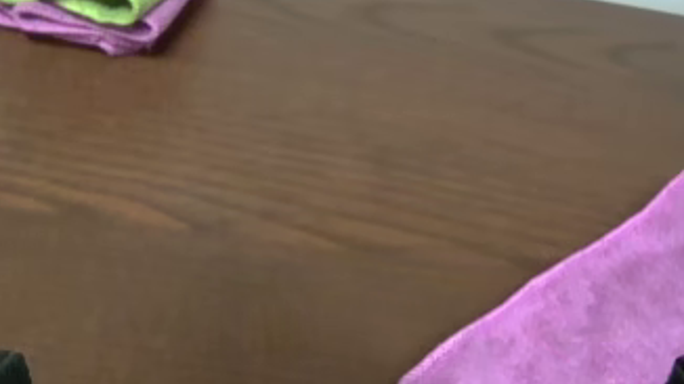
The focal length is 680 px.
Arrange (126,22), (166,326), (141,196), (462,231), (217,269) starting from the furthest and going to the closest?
(126,22)
(462,231)
(141,196)
(217,269)
(166,326)

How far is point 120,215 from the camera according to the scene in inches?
12.67

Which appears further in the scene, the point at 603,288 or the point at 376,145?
the point at 376,145

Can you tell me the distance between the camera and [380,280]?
32.3cm

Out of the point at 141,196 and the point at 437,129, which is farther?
the point at 437,129

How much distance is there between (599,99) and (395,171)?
0.19m

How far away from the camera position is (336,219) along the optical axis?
347mm

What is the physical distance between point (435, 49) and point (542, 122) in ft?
0.33

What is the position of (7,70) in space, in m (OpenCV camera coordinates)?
(-0.193, -0.070, 0.387)

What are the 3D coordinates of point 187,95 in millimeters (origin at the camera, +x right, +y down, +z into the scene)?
(-91, -57, 401)

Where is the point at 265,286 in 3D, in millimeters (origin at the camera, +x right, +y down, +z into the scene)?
(-34, 42, 307)

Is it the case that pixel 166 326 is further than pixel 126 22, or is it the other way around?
pixel 126 22

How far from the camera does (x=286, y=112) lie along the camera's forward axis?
40.6 centimetres

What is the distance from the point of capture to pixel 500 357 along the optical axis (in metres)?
0.30

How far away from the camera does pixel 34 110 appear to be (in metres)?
0.37

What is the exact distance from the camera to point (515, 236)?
36.2 centimetres

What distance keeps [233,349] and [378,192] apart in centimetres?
12.5

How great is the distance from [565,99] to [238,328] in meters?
0.30

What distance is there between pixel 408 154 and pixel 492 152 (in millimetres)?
54

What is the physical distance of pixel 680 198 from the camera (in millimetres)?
393

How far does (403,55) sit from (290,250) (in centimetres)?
21.0

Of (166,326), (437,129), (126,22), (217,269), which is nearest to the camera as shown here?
(166,326)

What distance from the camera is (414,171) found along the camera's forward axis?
1.271 ft
